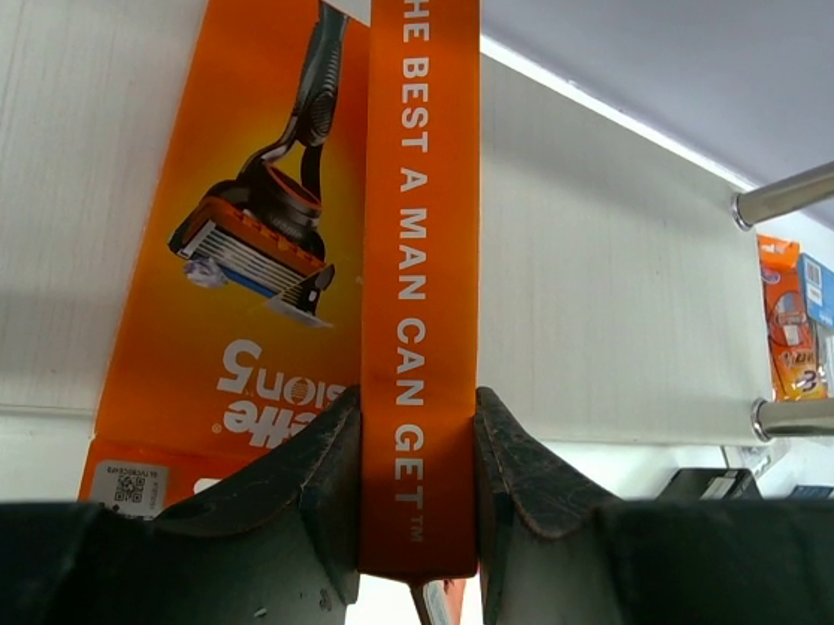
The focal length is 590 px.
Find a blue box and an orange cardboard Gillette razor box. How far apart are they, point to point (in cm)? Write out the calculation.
Blue box: pixel (819, 281), depth ~ 60.3 cm
Orange cardboard Gillette razor box: pixel (238, 344), depth ~ 18.2 cm
Offset across the image ~ 45.9 cm
Depth offset = 60.3 - 18.2 = 42.1 cm
Distance = sqrt(offset across the image**2 + depth offset**2) = sqrt(45.9**2 + 42.1**2) = 62.3 cm
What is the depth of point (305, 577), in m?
0.076
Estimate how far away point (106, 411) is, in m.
0.162
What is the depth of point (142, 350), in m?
0.168
